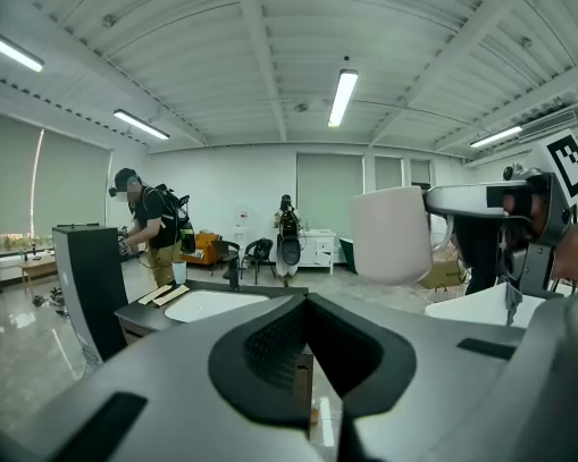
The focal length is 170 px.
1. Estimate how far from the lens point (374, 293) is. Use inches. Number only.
92.2
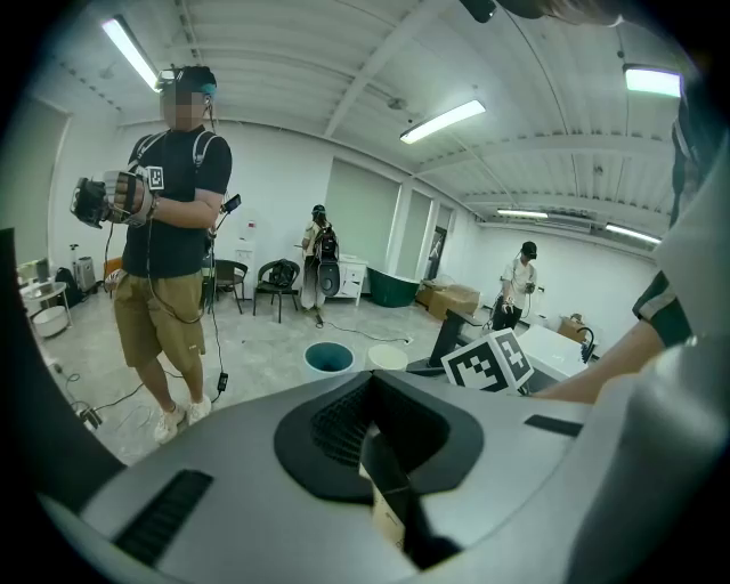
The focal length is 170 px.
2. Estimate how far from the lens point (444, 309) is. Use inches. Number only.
121.8
